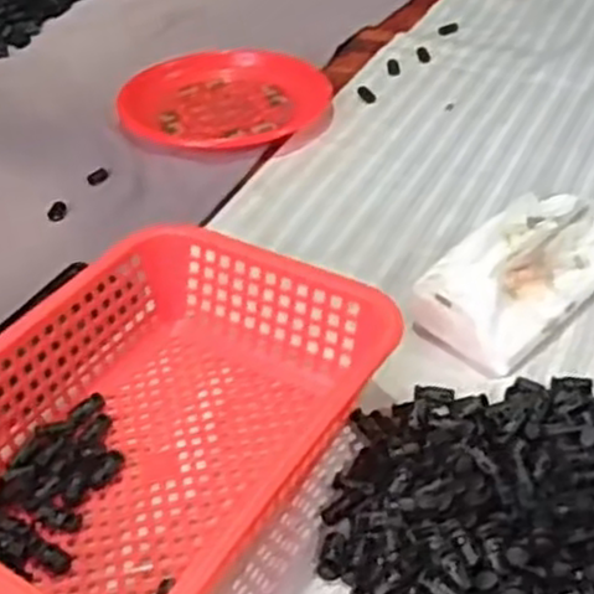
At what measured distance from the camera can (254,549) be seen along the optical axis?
54.5 centimetres

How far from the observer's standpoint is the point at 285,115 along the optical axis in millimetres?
941

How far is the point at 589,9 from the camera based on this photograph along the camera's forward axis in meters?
1.180

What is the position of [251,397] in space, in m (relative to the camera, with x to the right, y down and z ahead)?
(-0.032, 0.070, 0.636)

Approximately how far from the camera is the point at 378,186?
0.840 meters

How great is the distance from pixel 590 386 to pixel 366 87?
0.467 m

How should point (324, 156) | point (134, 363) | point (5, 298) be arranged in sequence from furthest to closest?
1. point (324, 156)
2. point (5, 298)
3. point (134, 363)

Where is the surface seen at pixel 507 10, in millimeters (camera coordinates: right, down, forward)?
(269, -368, 1176)

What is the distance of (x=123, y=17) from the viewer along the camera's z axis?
117.1 centimetres

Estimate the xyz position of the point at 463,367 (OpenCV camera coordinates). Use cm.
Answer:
(11.8, 5.0, 66.8)

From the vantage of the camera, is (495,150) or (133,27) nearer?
(495,150)

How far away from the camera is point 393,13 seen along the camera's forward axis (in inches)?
46.30

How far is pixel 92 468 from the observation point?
0.576 meters

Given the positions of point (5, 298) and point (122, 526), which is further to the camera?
point (5, 298)

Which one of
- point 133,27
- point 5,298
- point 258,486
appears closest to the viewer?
point 258,486

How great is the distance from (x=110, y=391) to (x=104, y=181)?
275 mm

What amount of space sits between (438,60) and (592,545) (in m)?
0.678

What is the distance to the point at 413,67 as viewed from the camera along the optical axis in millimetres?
1025

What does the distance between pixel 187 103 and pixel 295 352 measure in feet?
1.376

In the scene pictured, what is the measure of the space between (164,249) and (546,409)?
28.4 centimetres

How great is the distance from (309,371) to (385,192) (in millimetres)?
245

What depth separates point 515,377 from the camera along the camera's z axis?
2.117 ft

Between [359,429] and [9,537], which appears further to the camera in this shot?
[359,429]
